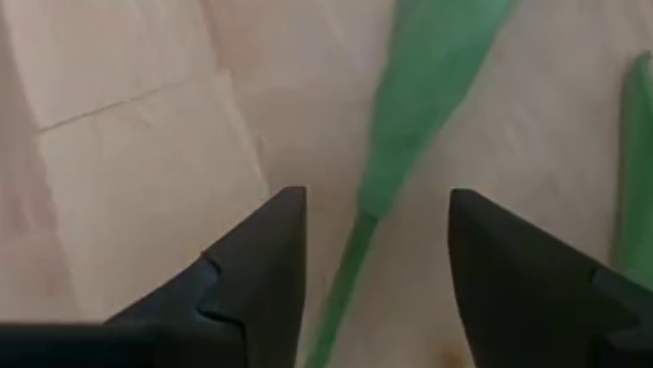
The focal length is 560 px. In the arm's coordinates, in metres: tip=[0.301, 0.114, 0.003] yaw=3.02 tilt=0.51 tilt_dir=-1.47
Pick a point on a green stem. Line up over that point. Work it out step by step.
Green stem: at (335, 300)
Where the gripper would land: (383, 205)
Error right in the picture ~ -0.010 m
Error up in the picture ~ -0.018 m
Picture right, in the arm's axes = (cos(yaw), sin(yaw)) = (cos(3.02), sin(3.02)) = (-0.993, 0.121)
Picture up, in the arm's axes = (-sin(yaw), cos(yaw)) = (-0.121, -0.993)
Move = error right * picture right + error up * picture up = -0.010 * (-0.993, 0.121) + (-0.018) * (-0.121, -0.993) = (0.012, 0.017) m
Goal = tip + move = (0.301, 0.114) + (0.012, 0.017) = (0.313, 0.131) m
Length of the move = sqrt(0.012**2 + 0.017**2) = 0.021 m
Lined up to begin with (within 0.02 m)? 0.021 >= 0.02, so no
